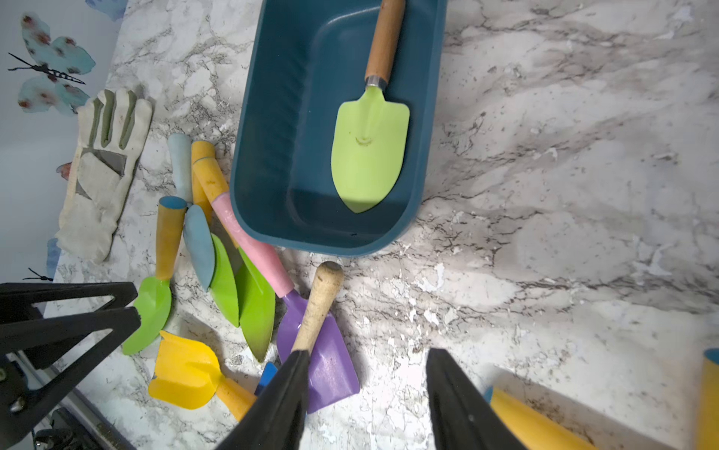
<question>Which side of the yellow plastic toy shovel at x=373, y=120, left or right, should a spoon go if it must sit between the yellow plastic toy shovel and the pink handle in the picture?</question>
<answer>left</answer>
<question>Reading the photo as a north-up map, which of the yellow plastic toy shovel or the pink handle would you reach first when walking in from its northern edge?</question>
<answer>the yellow plastic toy shovel</answer>
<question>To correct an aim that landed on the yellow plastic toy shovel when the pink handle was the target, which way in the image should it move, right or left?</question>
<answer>left</answer>
